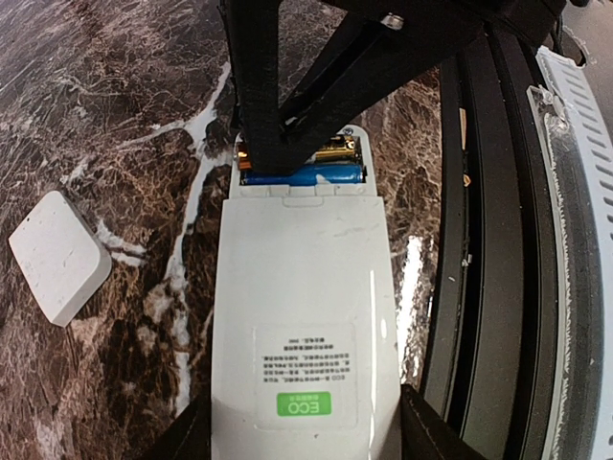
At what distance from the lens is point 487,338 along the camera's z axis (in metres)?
0.10

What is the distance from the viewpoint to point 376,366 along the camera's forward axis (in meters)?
0.09

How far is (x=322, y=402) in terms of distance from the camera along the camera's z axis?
0.08 meters

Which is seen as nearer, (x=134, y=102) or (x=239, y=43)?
(x=239, y=43)

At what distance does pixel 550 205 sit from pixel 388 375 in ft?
0.38

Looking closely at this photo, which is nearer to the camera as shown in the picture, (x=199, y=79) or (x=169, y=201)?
(x=169, y=201)

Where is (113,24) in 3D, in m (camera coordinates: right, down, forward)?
(-0.147, -0.164, 0.197)

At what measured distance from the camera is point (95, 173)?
5.34 inches

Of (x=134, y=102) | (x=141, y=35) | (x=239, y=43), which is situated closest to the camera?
(x=239, y=43)

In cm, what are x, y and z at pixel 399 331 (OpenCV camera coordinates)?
(3.5, 3.4, 10.6)

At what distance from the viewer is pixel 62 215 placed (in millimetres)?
116

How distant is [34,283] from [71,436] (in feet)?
0.21

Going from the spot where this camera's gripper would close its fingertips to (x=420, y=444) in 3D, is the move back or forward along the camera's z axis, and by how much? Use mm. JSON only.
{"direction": "back", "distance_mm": 23}

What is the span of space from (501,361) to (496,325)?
0.01 metres

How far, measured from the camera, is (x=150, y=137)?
0.14 metres

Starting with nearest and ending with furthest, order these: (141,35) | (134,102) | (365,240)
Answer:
(365,240) < (134,102) < (141,35)

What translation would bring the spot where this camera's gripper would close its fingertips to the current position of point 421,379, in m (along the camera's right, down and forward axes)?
(0.040, -0.004, 0.006)

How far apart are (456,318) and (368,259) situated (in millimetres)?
43

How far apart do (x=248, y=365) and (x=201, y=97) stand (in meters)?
0.13

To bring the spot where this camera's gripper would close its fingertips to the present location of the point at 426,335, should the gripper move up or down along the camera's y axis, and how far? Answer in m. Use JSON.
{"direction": "up", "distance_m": 0.018}

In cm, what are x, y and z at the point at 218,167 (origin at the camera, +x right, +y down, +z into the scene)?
(-3.3, -2.7, 13.4)

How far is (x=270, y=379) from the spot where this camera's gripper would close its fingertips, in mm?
18

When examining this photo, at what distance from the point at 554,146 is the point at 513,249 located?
7.2 centimetres

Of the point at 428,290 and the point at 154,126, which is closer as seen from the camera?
the point at 428,290

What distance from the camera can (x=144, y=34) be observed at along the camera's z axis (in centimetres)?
18.3

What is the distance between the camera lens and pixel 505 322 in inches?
4.10

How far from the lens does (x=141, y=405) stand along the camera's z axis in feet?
0.31
